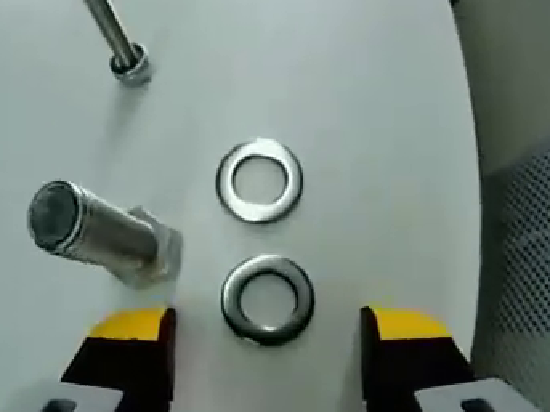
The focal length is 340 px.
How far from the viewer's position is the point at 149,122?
151mm

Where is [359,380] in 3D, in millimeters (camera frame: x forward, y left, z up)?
(127, -36, -75)

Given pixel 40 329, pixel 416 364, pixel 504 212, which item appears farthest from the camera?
pixel 504 212

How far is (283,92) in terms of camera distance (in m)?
0.156

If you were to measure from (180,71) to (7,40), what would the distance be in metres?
0.154

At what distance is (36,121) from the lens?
0.494ft

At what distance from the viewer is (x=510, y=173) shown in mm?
157

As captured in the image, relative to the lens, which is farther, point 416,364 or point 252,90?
point 252,90

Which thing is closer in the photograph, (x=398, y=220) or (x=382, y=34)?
(x=398, y=220)

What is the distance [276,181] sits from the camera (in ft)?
0.478

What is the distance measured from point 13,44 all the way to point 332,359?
0.894ft

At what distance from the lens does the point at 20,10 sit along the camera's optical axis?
0.174 metres

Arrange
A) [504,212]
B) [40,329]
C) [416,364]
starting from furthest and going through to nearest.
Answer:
[504,212], [40,329], [416,364]

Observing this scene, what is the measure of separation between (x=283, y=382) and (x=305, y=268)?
49 millimetres

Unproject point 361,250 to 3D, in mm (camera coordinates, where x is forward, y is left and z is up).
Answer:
(140, -36, -20)

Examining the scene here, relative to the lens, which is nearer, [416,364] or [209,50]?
[416,364]

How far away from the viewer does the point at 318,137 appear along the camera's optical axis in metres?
0.151

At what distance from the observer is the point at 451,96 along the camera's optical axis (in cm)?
15.9

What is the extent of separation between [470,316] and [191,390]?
126 mm

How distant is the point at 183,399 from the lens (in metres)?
0.123

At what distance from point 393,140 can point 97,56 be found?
16.8 cm

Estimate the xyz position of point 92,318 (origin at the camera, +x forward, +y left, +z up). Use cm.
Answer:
(12.9, 7.9, -5.3)

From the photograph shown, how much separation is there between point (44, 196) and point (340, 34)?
0.163 meters
